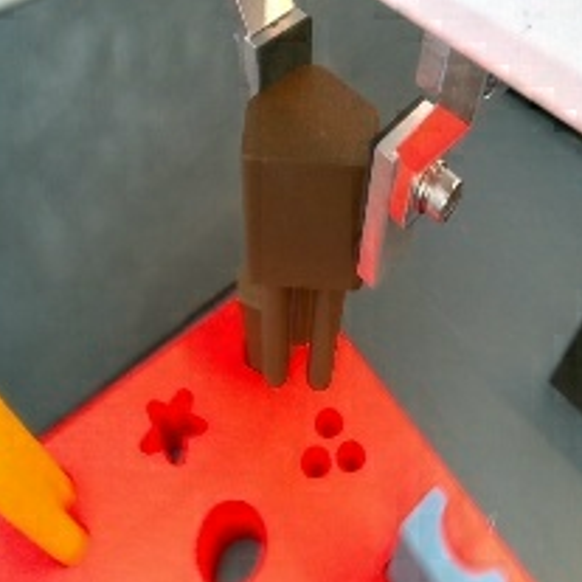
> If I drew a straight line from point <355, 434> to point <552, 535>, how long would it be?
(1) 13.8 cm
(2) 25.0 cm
1
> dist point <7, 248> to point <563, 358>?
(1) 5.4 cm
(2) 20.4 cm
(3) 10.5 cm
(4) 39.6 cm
4
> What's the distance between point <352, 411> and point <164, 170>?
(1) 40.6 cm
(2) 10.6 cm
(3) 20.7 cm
3
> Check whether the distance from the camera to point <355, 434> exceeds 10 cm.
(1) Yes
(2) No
1
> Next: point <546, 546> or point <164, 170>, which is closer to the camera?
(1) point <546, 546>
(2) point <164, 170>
1
